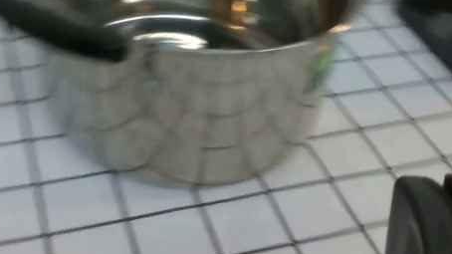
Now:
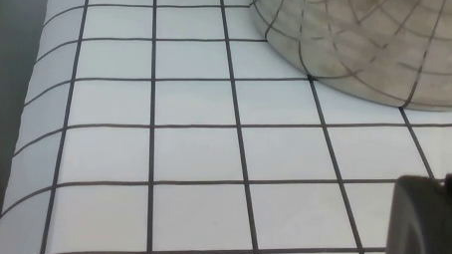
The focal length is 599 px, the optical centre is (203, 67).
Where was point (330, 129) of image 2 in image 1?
[133, 222]
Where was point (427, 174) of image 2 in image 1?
[216, 253]
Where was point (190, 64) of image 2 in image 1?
out of view
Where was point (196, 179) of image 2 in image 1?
out of view
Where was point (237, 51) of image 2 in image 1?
[41, 151]
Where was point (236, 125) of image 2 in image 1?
[43, 234]
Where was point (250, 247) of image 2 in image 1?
out of view
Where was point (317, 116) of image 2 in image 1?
[121, 210]
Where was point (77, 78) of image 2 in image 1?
out of view
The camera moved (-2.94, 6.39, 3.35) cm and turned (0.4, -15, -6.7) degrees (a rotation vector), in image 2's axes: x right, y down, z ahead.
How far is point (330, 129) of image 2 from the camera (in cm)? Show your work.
In image 1: (133, 222)
Lens distortion: small
Without the rotation = (133, 222) rotated by (-0.4, 15, 6.7) degrees = (272, 226)
Parallax in y = 226 - 129 = 97 px
Pixels from centre = 226 - 67 = 159 px
Depth = (focal length · move down - pixels from centre · move ahead) / parallax = (599 · 6.39 - 159 · 3.35) / 97 = (3827.61 - 532.65) / 97 = 3294.96 / 97 = 34.0 cm
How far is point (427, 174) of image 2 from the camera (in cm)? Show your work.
In image 1: (216, 253)
Lens distortion: small
Without the rotation = (216, 253) rotated by (-0.4, 15, 6.7) degrees = (354, 274)
Parallax in y = 274 - 174 = 100 px
Pixels from centre = 274 - 67 = 207 px
Depth = (focal length · move down - pixels from centre · move ahead) / parallax = (599 · 6.39 - 207 · 3.35) / 100 = (3827.61 - 693.45) / 100 = 3134.16 / 100 = 31.3 cm
